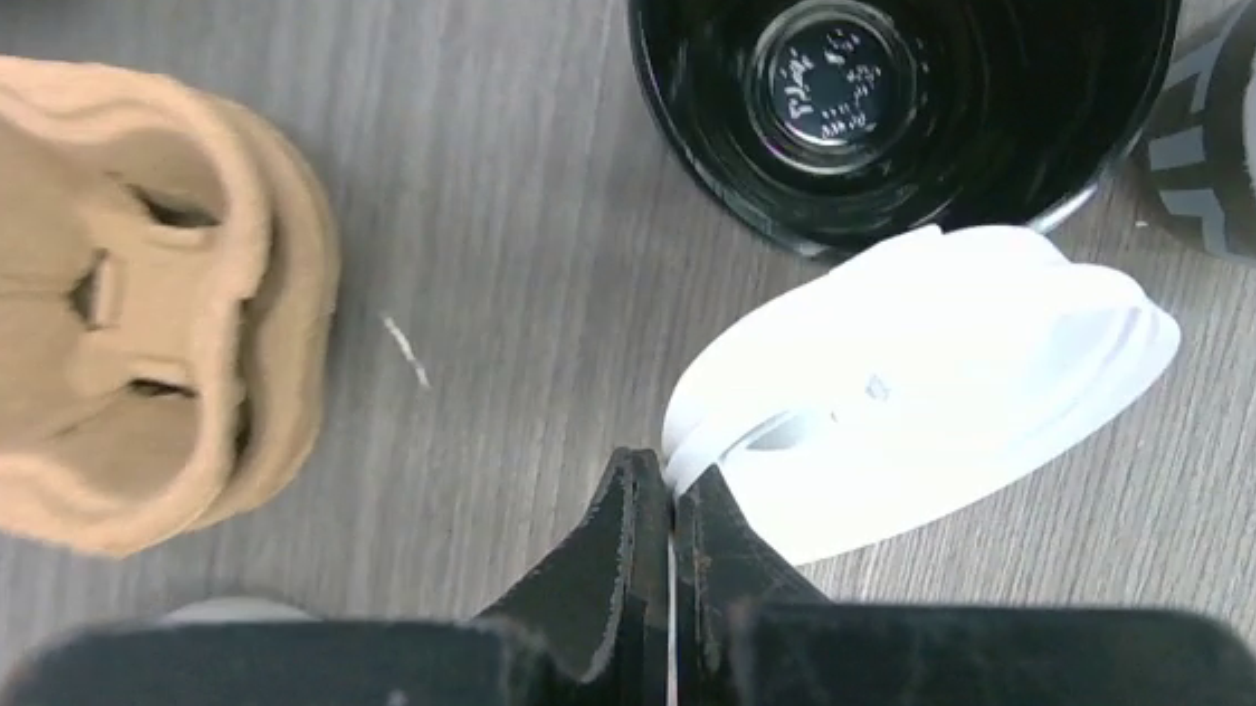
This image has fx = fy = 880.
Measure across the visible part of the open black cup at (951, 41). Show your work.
Real size ≈ 8.8 cm
Endpoints: (631, 41), (1172, 41)
Size in pixels = 1172 - 631 = 541 px
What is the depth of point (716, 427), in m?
0.127
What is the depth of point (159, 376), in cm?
22.7
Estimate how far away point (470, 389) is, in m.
0.260
